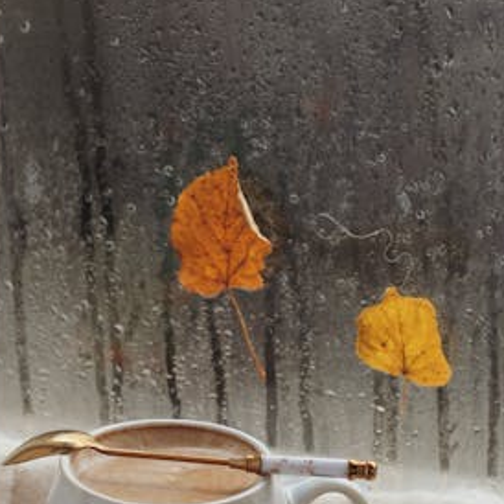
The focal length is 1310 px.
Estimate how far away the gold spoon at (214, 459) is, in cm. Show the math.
Edge pixels: (15, 448), (376, 464)
Actual span across the view ~ 18.5 cm
Span in pixels = sqrt((376 - 15)**2 + (464 - 448)**2) = 361 px
Distance = focal length * actual span / span in pixels = 1310 * 18.5 / 361 = 67.1 cm
